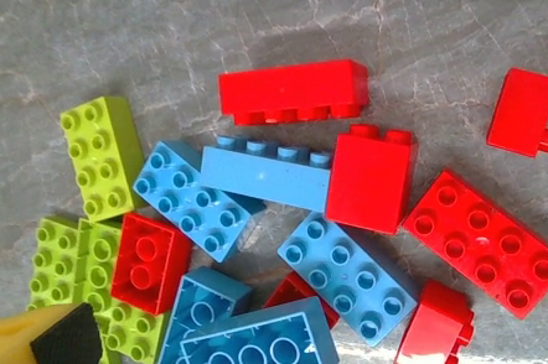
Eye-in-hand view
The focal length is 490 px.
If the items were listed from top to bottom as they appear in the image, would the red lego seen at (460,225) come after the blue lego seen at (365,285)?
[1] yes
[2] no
2
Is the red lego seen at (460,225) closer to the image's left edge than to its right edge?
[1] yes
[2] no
2
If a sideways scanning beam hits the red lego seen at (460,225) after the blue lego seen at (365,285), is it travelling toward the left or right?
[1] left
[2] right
2
